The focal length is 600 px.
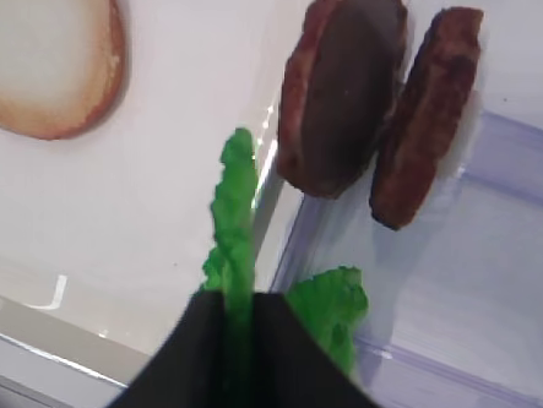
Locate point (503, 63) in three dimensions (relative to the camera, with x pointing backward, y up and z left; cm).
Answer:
(-28.5, 6.5, -10.7)

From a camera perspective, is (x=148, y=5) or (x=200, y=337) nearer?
(x=200, y=337)

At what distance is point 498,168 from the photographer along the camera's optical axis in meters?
0.292

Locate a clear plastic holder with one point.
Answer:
(481,404)

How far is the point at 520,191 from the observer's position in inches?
11.53

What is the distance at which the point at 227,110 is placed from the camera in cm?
30.2

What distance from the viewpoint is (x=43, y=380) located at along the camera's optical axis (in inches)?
13.18

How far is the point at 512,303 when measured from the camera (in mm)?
301

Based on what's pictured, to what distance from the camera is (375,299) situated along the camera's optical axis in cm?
30.8

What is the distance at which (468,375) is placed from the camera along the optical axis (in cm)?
30.8

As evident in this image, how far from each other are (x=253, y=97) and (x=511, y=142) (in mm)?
125

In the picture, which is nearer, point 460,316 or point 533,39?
point 533,39

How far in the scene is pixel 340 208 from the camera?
30.3cm

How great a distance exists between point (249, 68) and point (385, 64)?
0.072m

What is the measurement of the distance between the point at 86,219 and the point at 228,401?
0.229 m

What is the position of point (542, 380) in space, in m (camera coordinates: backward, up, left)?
(-0.304, -0.087, -0.133)

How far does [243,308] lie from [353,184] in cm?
19.2

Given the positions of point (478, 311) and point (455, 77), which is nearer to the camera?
point (455, 77)
